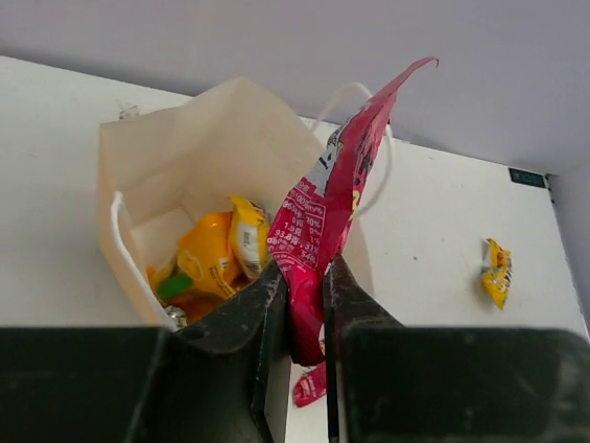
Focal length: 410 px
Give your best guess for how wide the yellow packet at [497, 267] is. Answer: 5.2 cm
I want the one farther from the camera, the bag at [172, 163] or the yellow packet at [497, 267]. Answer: the yellow packet
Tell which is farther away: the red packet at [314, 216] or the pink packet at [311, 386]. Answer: the pink packet
